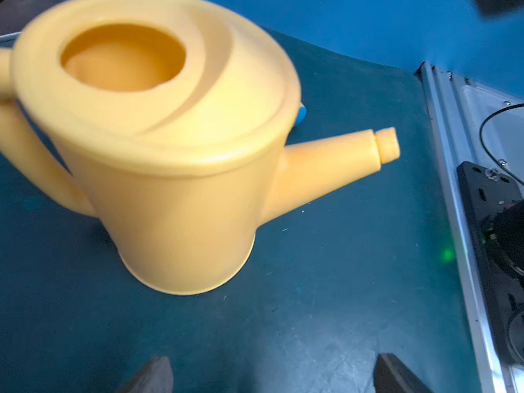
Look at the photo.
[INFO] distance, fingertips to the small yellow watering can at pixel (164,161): 73 mm
